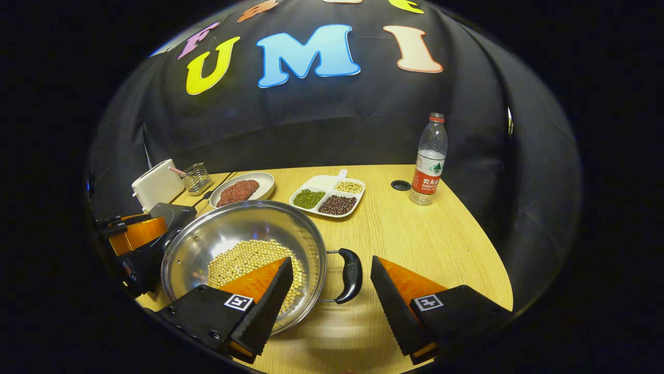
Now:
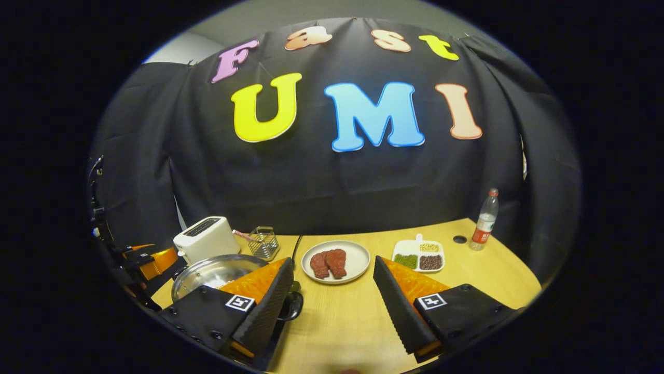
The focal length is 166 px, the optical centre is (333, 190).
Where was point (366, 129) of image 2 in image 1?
[291, 65]
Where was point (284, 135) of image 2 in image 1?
[219, 83]
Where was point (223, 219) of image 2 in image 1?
[169, 160]
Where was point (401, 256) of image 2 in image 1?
[308, 192]
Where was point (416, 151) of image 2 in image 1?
[350, 81]
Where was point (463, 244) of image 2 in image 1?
[402, 193]
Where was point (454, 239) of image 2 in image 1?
[393, 184]
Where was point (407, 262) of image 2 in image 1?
[310, 199]
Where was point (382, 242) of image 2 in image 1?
[301, 177]
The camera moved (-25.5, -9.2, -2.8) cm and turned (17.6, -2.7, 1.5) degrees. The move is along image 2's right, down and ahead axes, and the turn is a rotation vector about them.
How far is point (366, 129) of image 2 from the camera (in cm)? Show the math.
In image 1: (291, 65)
Lens distortion: too large to triangulate
Depth by eye ≈ 56.7 cm
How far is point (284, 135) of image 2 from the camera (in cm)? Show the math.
In image 1: (219, 83)
Lens distortion: too large to triangulate
Depth by eye ≈ 60.0 cm
